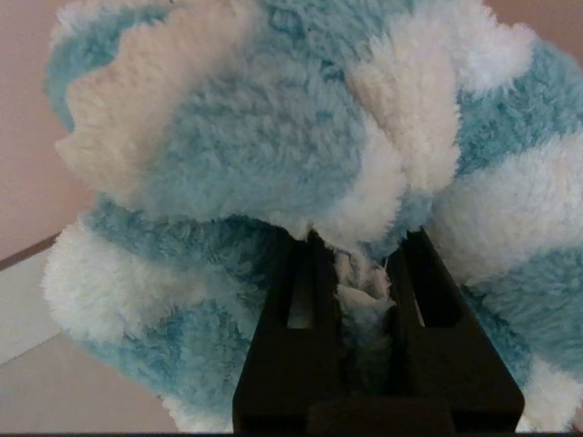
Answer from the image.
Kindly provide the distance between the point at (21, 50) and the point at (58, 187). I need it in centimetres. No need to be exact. Looks like 17 cm.
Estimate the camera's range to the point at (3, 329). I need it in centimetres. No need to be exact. Roughly 59 cm from the viewpoint.
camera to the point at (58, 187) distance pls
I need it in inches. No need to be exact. 21 in or so.
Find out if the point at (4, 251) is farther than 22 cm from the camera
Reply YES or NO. YES
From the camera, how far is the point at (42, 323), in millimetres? About 612 mm from the camera.
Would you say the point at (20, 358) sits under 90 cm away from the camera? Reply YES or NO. YES
